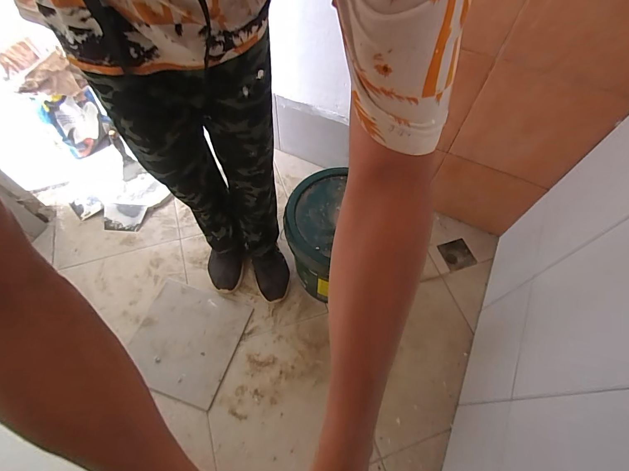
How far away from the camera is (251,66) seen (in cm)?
59.7

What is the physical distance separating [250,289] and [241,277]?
0.177 ft

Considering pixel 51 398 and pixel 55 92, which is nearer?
pixel 51 398

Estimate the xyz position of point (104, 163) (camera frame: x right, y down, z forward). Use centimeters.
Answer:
(-104.0, -35.6, 162.9)

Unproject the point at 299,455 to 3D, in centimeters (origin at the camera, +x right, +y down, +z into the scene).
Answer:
(-4.0, 58.5, 87.5)

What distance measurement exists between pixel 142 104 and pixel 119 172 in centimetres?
130.2

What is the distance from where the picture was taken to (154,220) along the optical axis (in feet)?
4.114

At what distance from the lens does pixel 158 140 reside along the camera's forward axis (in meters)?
0.649

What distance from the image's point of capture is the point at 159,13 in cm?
47.8

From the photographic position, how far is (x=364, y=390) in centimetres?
26.3

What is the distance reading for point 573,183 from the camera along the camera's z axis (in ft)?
2.841

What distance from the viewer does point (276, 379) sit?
97.4 cm

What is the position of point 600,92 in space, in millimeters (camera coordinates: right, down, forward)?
(649, -324, 748)

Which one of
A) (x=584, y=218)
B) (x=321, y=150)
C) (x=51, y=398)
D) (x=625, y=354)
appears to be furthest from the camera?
(x=321, y=150)

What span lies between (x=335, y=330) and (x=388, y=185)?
133 millimetres

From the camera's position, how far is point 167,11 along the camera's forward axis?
482 mm

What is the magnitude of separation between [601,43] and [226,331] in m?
1.160

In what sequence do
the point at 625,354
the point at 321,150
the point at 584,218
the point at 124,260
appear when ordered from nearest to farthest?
the point at 625,354
the point at 584,218
the point at 124,260
the point at 321,150

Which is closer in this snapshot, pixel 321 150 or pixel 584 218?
pixel 584 218

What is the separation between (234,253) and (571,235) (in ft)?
3.006

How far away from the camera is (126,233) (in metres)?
1.226

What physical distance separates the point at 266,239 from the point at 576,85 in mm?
875

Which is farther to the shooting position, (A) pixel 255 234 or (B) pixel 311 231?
(A) pixel 255 234
